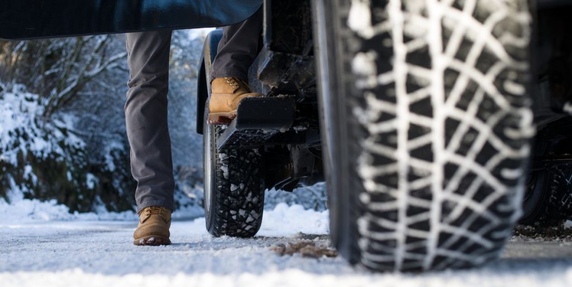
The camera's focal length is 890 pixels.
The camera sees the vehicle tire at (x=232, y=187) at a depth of 2.957 m.
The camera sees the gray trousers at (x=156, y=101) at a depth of 2.743 m.
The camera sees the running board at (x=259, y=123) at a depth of 2.243 m.
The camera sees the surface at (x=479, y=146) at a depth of 1.631 m.
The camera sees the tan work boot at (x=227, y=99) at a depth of 2.490 m.
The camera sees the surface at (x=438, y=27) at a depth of 1.633 m.
